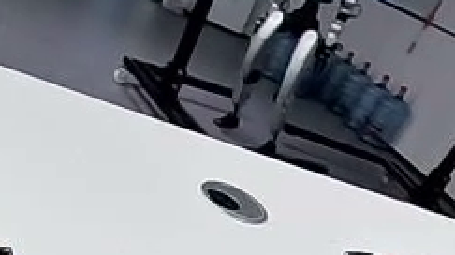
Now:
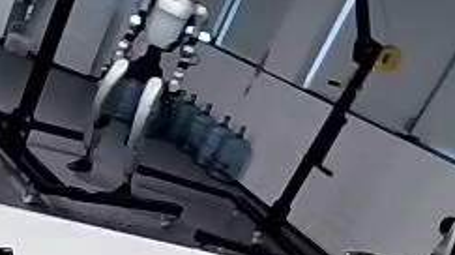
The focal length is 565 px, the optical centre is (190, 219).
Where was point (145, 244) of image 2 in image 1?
[293, 170]
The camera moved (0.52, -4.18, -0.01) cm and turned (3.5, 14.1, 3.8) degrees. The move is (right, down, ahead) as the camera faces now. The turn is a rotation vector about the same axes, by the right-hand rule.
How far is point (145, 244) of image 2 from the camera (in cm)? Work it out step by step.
In image 1: (293, 170)
Lens distortion: small
Corrected for the turn = (293, 170) rotated by (-3.5, -14.1, -3.8) degrees = (150, 203)
Disparity in y = 203 - 244 = -41 px
Pixels from centre = 203 - 219 = -16 px
Depth = (focal length * move down - pixels from centre * move ahead) / disparity = (565 * (-4.18) - (-16) * (-0.01)) / (-41) = (-2361.7 - 0.16) / (-41) = -2361.86 / (-41) = 57.6 cm
